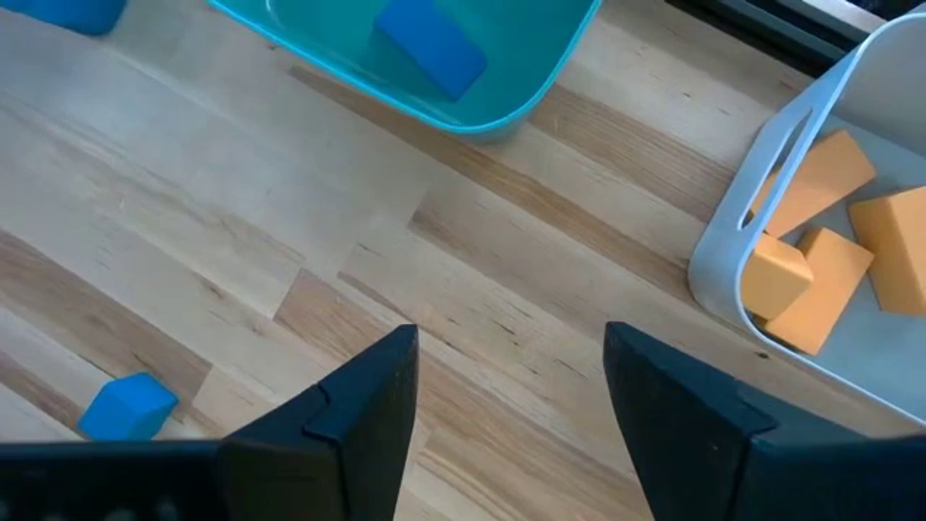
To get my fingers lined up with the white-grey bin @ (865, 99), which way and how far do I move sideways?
Right 18.5 centimetres.

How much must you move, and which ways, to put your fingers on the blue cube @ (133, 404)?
Left 20.5 centimetres / down 11.5 centimetres / forward 12.6 centimetres.

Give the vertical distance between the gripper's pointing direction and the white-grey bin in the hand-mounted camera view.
Up 5.1 centimetres.

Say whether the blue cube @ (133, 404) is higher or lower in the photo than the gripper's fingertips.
Lower.

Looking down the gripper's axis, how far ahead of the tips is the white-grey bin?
15.0 centimetres.

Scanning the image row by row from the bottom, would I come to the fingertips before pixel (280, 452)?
No.

